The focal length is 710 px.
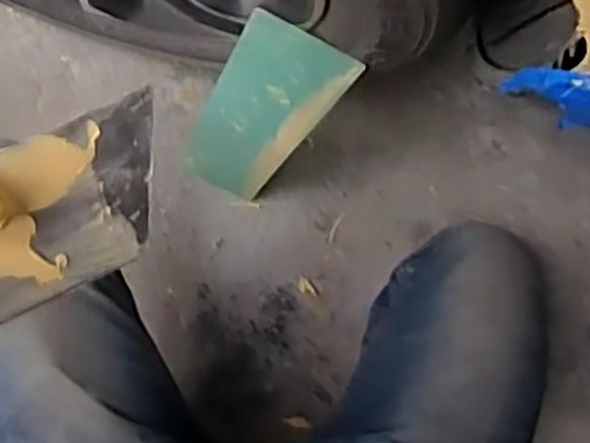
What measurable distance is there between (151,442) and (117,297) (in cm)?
12.1

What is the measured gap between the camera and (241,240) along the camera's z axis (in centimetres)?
86.2

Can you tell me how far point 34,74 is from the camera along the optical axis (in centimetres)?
83.3

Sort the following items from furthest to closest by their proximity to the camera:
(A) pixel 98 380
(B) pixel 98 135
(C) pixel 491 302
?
1. (C) pixel 491 302
2. (A) pixel 98 380
3. (B) pixel 98 135

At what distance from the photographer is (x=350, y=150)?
893 millimetres

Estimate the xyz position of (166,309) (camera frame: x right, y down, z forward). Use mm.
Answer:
(-155, 106, 846)

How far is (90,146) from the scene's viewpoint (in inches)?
9.86

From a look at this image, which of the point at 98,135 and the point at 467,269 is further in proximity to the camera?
the point at 467,269

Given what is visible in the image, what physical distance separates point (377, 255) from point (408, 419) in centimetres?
28.8

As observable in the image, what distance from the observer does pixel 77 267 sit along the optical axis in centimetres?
27.7

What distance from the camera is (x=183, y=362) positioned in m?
0.852

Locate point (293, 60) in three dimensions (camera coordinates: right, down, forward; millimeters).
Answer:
(-2, -138, 612)

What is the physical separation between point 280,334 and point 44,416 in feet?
1.304

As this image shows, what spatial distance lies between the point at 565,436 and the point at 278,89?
570 mm

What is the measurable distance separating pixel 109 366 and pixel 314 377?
378 millimetres

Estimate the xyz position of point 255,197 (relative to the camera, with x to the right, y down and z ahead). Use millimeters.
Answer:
(-50, -29, 859)

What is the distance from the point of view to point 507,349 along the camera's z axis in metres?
0.689

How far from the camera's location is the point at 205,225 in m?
0.854

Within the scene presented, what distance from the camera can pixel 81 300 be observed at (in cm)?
54.7

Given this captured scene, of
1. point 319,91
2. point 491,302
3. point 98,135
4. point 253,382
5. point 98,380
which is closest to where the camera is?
point 98,135

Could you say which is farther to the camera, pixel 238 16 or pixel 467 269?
pixel 467 269

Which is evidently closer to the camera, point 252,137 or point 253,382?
point 252,137

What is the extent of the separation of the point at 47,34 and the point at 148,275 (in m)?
0.321
